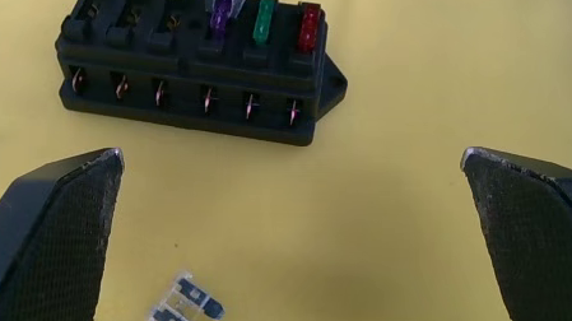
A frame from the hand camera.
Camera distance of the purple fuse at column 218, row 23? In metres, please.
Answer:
About 0.172 metres.
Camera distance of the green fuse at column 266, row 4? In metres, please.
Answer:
About 0.173 metres.
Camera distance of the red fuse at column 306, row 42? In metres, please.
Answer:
About 0.165 metres.
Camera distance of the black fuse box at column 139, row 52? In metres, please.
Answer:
About 0.172 metres.
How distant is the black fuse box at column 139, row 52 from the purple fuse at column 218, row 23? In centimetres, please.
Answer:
About 2.9 centimetres.
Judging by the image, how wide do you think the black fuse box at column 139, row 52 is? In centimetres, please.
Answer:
About 4.1 centimetres.
